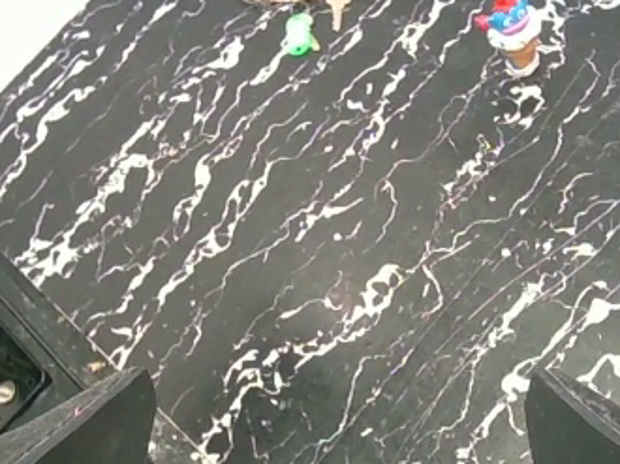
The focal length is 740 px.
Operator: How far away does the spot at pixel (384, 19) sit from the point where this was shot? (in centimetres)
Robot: About 70.0 centimeters
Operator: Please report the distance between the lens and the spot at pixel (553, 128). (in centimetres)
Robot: About 57.7 centimeters
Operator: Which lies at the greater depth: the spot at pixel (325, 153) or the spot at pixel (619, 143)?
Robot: The spot at pixel (325, 153)
